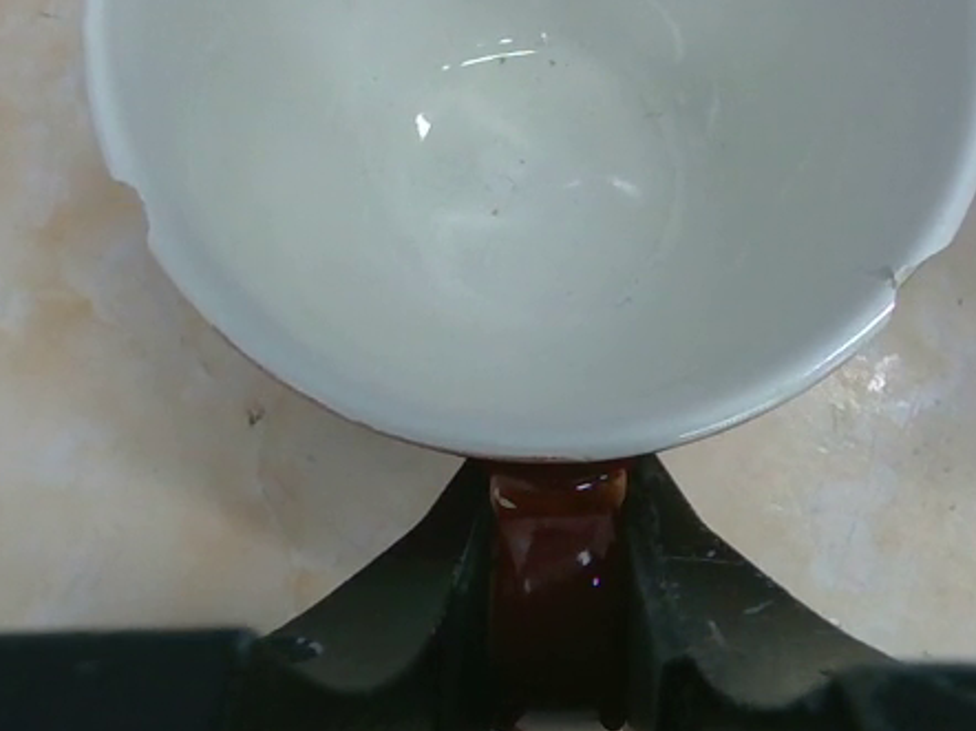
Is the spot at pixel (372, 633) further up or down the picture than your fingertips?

down

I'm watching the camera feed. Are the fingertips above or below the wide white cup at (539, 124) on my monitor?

below

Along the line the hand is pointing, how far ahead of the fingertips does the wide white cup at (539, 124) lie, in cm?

6.1

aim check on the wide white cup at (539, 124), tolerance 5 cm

yep

